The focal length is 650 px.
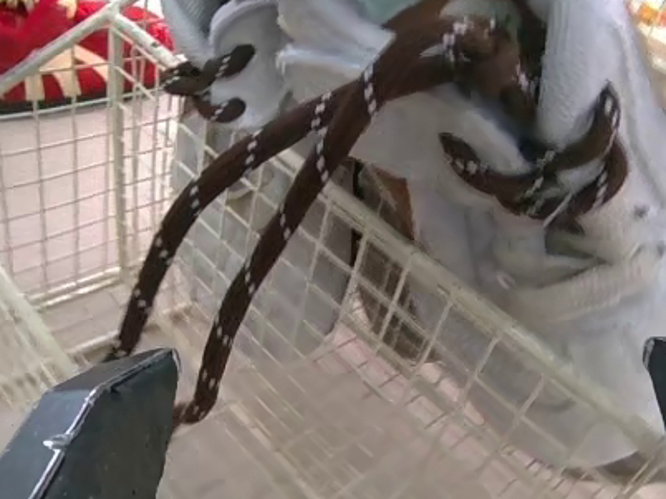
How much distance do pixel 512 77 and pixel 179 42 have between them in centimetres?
9.2

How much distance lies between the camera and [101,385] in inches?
2.99

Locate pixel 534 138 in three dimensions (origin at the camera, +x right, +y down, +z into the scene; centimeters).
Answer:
(3.1, -1.7, 10.0)

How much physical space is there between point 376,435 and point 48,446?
0.758ft

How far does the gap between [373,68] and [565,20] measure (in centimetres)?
2.8

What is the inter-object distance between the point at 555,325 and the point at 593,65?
0.06 m

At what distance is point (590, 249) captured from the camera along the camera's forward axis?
0.398 ft

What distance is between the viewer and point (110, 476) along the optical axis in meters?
0.07

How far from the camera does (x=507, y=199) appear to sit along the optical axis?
10.8cm

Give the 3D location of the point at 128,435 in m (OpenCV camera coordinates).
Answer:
(-0.026, 0.023, 0.081)

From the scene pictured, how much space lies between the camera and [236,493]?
0.813 ft

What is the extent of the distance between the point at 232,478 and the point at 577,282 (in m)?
0.17

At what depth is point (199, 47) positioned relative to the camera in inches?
6.10

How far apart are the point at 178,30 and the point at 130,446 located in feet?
0.36

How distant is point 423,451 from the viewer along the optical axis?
11.07 inches

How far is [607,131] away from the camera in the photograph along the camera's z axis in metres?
0.10

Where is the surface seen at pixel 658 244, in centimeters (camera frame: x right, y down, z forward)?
(6.5, -0.1, 12.7)

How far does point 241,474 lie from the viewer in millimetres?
254
